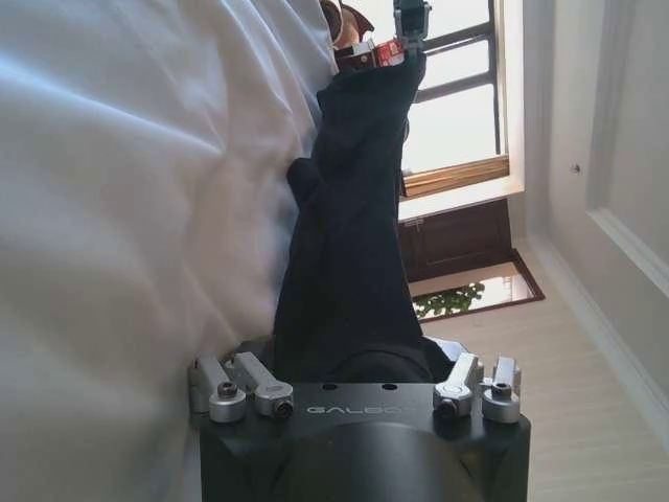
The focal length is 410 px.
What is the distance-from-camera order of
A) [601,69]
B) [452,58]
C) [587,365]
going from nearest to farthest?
1. [601,69]
2. [587,365]
3. [452,58]

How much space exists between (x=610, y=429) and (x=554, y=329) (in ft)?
3.539

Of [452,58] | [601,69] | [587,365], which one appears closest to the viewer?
[601,69]

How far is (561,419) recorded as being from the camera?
136.23 inches

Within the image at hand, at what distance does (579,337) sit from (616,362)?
37.8 cm

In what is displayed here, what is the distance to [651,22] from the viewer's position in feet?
8.762

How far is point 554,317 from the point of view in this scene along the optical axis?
14.036ft

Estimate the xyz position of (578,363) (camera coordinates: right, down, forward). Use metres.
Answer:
(2.334, 1.021, 3.812)

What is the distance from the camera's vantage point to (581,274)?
436.7cm

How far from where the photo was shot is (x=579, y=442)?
3287 mm

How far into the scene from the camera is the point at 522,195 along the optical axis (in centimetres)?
488.5

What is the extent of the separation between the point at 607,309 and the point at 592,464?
1.534 meters

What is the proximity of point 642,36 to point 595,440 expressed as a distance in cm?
303.6

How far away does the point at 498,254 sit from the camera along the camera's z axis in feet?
17.094

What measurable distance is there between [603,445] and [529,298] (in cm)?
167.5

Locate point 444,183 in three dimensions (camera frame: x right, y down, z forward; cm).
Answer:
(150.6, -92.9, 535.7)

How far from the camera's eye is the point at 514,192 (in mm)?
4872

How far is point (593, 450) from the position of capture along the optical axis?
3.221 metres

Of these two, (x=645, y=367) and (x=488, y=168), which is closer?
(x=645, y=367)

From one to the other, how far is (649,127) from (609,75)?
0.510 metres

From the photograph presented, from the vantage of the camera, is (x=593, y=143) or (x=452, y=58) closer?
(x=593, y=143)

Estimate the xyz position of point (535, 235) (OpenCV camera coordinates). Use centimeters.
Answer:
(261.9, -23.8, 518.5)

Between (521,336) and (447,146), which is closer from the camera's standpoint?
(521,336)
